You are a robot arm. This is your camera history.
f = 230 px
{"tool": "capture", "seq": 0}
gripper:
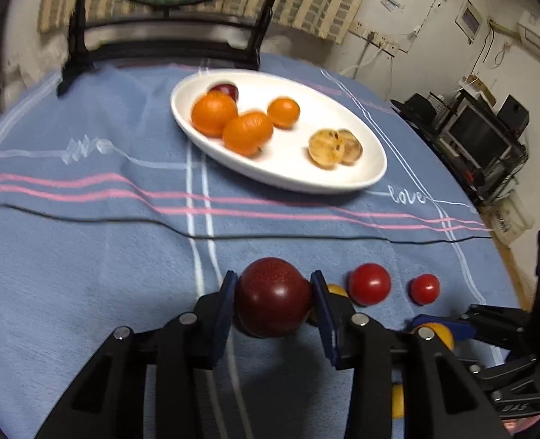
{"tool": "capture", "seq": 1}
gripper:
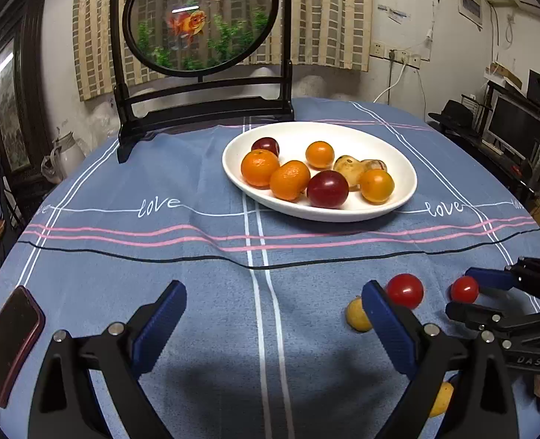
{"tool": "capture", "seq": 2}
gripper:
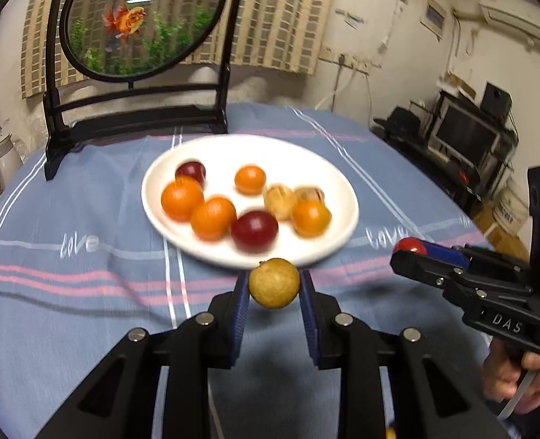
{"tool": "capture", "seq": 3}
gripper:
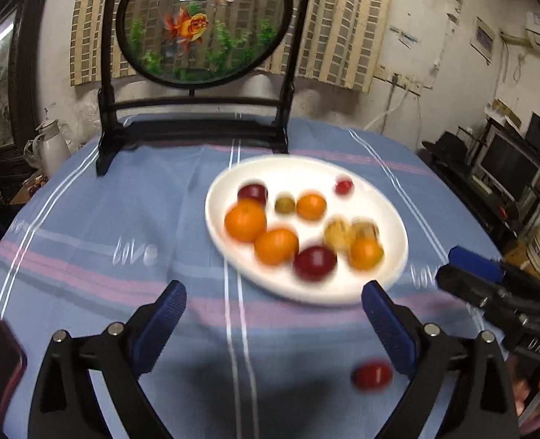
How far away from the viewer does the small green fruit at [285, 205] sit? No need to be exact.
279 mm.
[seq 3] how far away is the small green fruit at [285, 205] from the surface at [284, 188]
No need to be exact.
62 mm.
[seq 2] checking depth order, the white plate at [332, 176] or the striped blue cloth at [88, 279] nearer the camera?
The striped blue cloth.
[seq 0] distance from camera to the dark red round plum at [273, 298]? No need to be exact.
105 mm.
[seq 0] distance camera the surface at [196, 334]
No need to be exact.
74 mm.
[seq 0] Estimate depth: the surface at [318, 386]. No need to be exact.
108 mm.
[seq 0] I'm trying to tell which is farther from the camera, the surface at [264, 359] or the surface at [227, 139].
The surface at [227, 139].
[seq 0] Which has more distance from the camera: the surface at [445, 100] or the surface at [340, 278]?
The surface at [445, 100].
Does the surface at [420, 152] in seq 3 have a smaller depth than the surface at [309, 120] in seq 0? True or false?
False.
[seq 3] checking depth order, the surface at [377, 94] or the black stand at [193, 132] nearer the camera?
The black stand at [193, 132].
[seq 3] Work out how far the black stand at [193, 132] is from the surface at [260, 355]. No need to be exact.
376 mm.
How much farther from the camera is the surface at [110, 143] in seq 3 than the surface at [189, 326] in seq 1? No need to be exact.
189 mm.
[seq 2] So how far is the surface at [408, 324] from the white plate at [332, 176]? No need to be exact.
219 mm.
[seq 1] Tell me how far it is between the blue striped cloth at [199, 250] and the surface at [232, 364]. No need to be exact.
102 mm.
